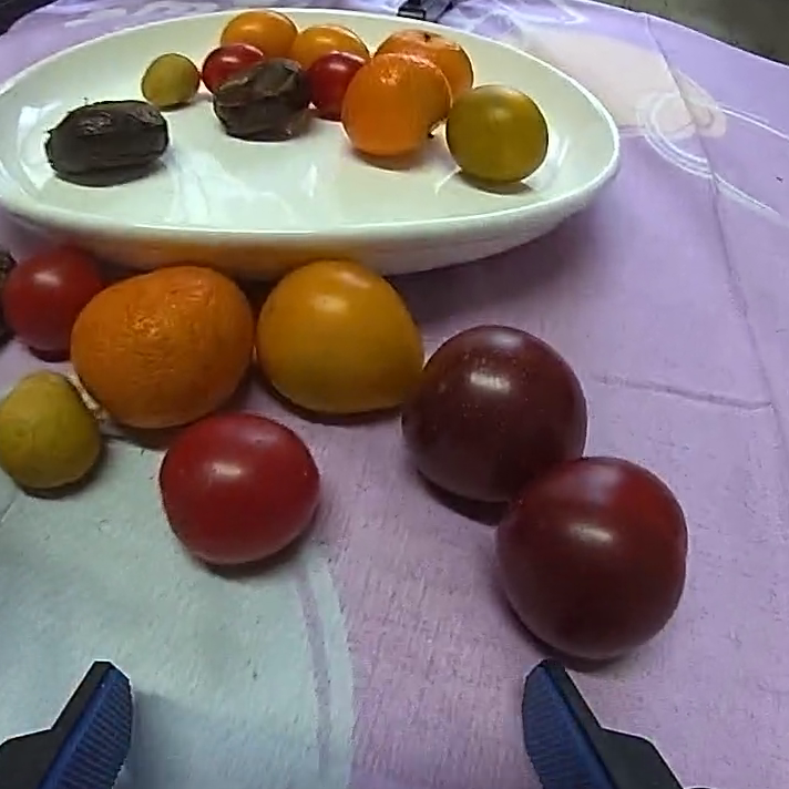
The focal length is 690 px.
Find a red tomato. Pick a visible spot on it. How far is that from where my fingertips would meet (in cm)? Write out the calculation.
Where the fingertips would meet: pixel (335, 684), depth ≈ 12.9 cm
Red tomato: pixel (236, 483), depth ≈ 13.1 cm
Forward = object depth - fingertip depth = 13.1 - 12.9 = 0.2 cm
Right of the fingertips ≈ -1.9 cm
Down from the fingertips ≈ -3.9 cm
Total distance = sqrt(forward^2 + right^2 + down^2) = sqrt(0.2^2 + (-1.9)^2 + (-3.9)^2) = 4.3 cm
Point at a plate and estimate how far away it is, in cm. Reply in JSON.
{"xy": [248, 208], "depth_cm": 21.7}
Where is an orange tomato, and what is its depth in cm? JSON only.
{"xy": [396, 98], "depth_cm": 21.3}
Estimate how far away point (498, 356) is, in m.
0.139
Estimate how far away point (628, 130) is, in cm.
28.1
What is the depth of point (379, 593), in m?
0.143
